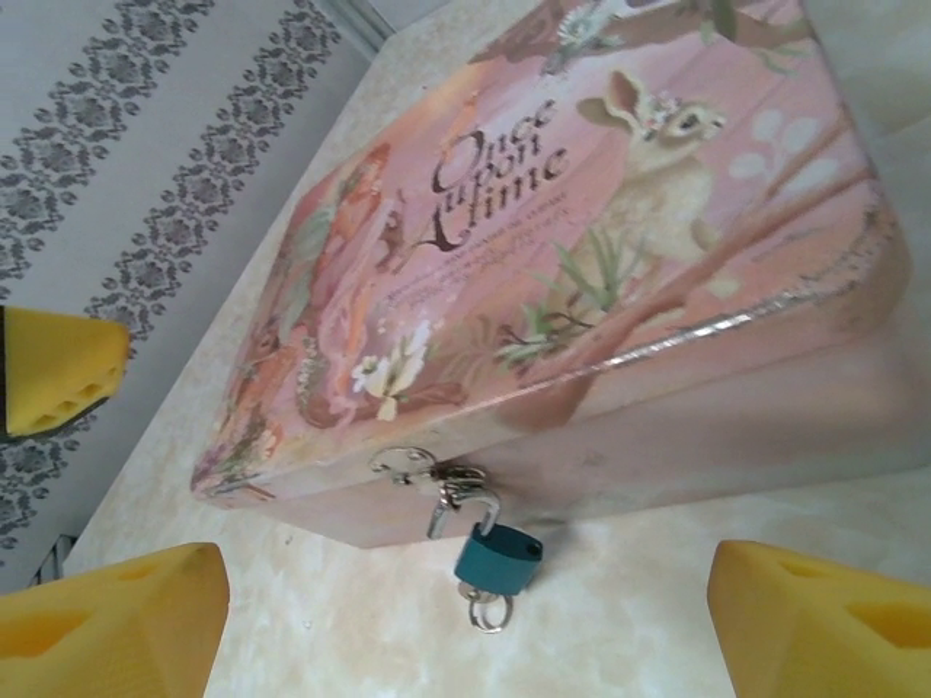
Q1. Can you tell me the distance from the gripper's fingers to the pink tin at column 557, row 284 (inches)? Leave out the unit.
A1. 2.8

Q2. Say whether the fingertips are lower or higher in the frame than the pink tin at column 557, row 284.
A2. Lower

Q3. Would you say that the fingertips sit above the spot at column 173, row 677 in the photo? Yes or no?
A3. Yes

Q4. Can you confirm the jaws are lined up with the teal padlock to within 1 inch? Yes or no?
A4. No

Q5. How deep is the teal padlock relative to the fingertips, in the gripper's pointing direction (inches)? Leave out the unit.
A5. 2.6

